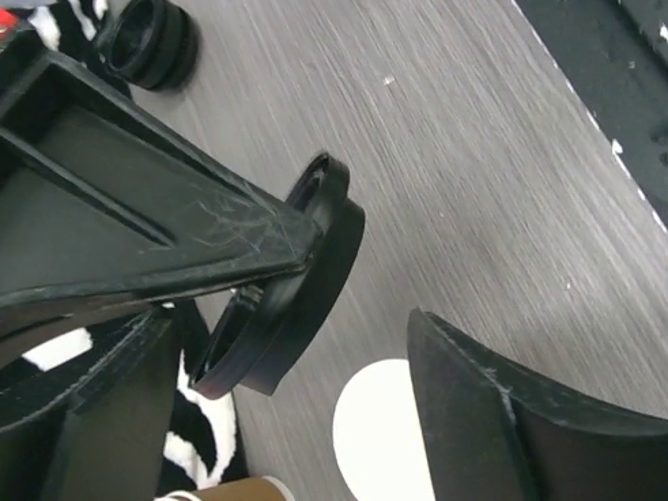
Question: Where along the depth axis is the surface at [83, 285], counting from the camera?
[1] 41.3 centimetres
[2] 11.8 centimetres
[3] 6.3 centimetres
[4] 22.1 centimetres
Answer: [2] 11.8 centimetres

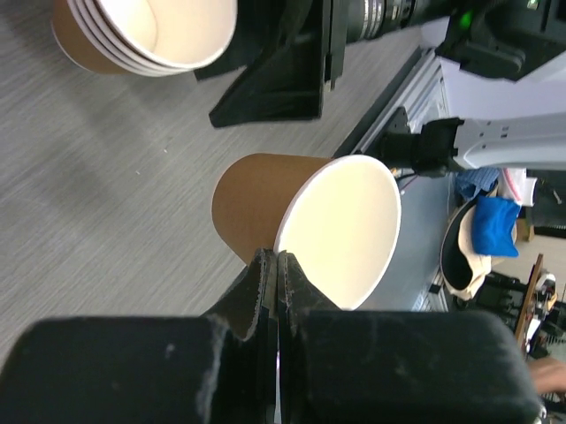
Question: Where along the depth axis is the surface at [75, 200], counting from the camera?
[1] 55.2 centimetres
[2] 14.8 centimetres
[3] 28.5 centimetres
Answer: [3] 28.5 centimetres

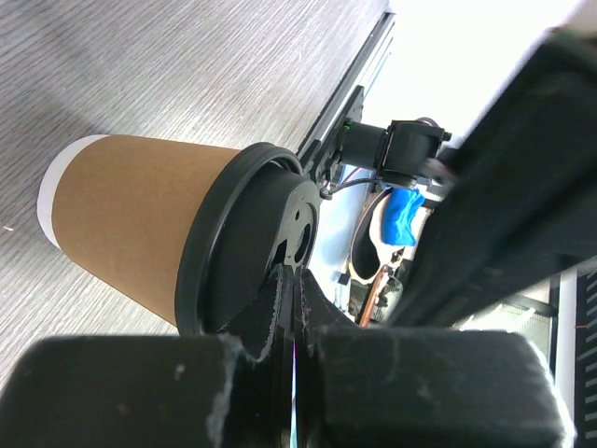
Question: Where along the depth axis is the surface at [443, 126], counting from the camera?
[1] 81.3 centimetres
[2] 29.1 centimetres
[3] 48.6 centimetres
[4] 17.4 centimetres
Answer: [1] 81.3 centimetres

